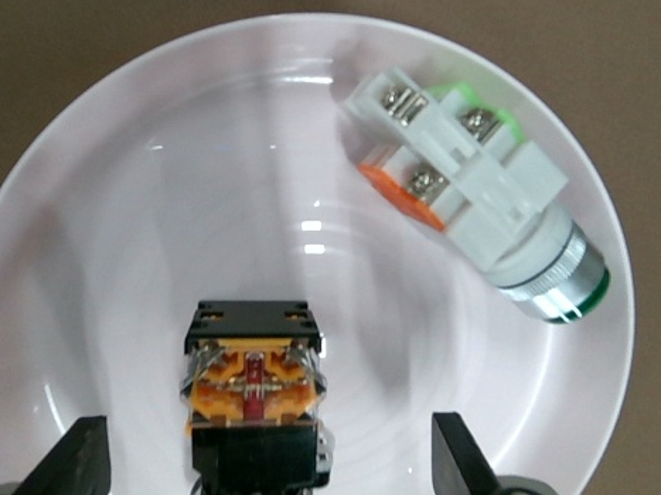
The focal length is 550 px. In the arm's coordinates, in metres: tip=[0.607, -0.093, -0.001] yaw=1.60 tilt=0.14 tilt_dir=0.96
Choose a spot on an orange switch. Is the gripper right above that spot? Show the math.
Orange switch: at (252, 400)
Going straight down, the gripper lands at: (270, 423)
Gap right in the picture ≈ -0.005 m
Gap up in the picture ≈ 0.020 m
Picture right, in the arm's axes = (cos(yaw), sin(yaw)) = (cos(1.60), sin(1.60)) = (-0.029, 1.000)
Picture up, in the arm's axes = (-sin(yaw), cos(yaw)) = (-1.000, -0.029)
Move = gap right * picture right + gap up * picture up = -0.005 * (-0.029, 1.000) + 0.020 * (-1.000, -0.029) = (-0.020, -0.006) m
New position = tip + move = (0.607, -0.093) + (-0.020, -0.006) = (0.587, -0.099) m
Distance to move = sqrt((-0.020)^2 + (-0.006)^2) = 0.021 m
Lined up (within 0.02 m)? 0.021 >= 0.02, so no
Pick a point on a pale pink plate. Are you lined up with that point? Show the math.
Pale pink plate: at (64, 194)
Going straight down, the gripper lands at: (270, 423)
Gap right in the picture ≈ -0.051 m
Gap up in the picture ≈ 0.072 m
Picture right, in the arm's axes = (cos(yaw), sin(yaw)) = (cos(1.60), sin(1.60)) = (-0.029, 1.000)
Picture up, in the arm's axes = (-sin(yaw), cos(yaw)) = (-1.000, -0.029)
Move = gap right * picture right + gap up * picture up = -0.051 * (-0.029, 1.000) + 0.072 * (-1.000, -0.029) = (-0.071, -0.053) m
New position = tip + move = (0.607, -0.093) + (-0.071, -0.053) = (0.536, -0.146) m
Distance to move = sqrt((-0.071)^2 + (-0.053)^2) = 0.089 m
Lined up (within 0.02 m)? 0.089 >= 0.02, so no
